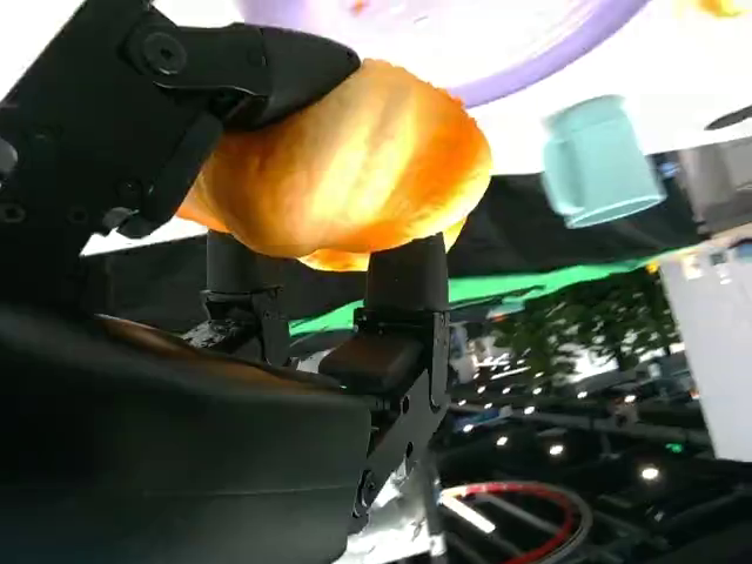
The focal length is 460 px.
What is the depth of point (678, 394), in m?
4.326
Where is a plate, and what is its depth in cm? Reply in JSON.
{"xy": [518, 48], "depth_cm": 26.1}
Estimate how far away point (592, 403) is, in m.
4.732
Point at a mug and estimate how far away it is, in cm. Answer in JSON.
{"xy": [601, 159], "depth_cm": 38.6}
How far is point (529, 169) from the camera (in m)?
0.560
